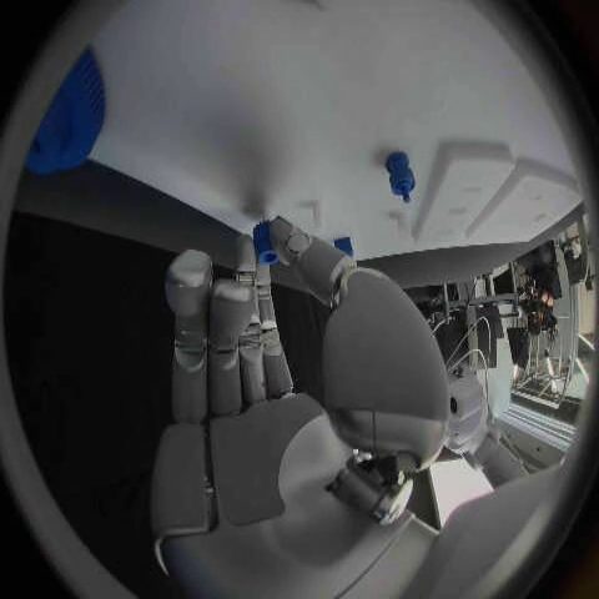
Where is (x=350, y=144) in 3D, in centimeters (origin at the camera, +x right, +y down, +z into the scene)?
(2.7, -6.1, 6.7)

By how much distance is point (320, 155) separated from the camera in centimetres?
7.6

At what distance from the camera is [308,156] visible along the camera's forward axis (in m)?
0.08

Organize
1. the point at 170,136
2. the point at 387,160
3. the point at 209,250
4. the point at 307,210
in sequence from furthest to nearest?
the point at 209,250, the point at 307,210, the point at 387,160, the point at 170,136

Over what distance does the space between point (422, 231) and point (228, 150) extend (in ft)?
0.58

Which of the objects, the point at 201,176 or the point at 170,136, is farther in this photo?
the point at 201,176

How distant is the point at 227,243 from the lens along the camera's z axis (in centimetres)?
18.8

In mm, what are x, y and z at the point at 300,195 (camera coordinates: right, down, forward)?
(4, -56, 107)

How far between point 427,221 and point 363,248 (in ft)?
0.29

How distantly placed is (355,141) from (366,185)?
1.34 inches

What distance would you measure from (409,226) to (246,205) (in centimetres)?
15.1

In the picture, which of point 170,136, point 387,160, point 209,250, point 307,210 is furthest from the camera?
point 209,250

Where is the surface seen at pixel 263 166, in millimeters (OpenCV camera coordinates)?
(-17, -58, 82)

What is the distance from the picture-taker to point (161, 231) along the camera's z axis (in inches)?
5.41

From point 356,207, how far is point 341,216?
0.02 metres

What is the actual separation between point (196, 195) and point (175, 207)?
0.109 feet

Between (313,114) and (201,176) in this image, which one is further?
(201,176)

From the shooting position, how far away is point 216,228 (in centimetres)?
15.2

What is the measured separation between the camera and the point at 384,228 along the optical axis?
0.484 feet

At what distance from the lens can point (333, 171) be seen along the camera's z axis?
86 mm

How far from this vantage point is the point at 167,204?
102mm

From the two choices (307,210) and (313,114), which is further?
(307,210)

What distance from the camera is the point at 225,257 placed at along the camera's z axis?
0.23m
